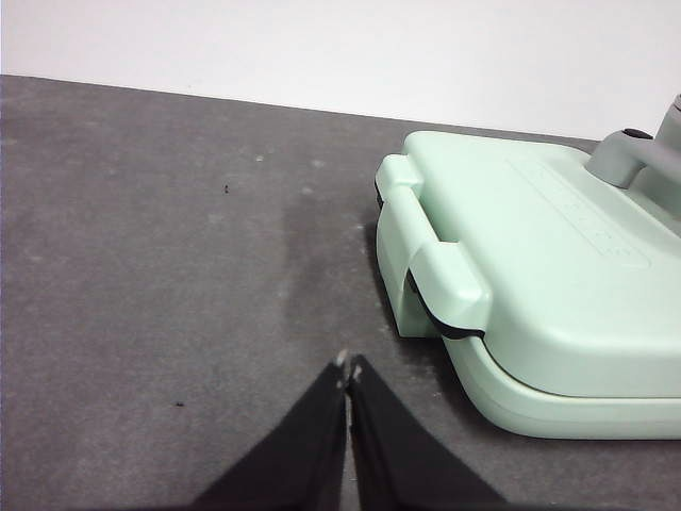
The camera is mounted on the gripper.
Which of point column 234, row 36 or point column 6, row 399 is the shorter distance from the camera? -> point column 6, row 399
For point column 254, row 94 and point column 651, row 407, which is farther from the camera? -> point column 254, row 94
What distance is point column 594, row 379 from the camera at, in metres? A rough figure will do. -> 0.21
Guess how far point column 638, row 97 is from the lens. Answer in metres. A rough figure will do. -> 0.75
In this picture, how far from the camera is point column 587, row 342, in metres? A rough figure will do. -> 0.20
Measure how far point column 234, row 36 and point column 638, row 97 are from each other. Answer in metres. A rough figure will do. -> 0.61
distance point column 587, row 342 and point column 6, row 399
Answer in metres. A rough figure will do. -> 0.27
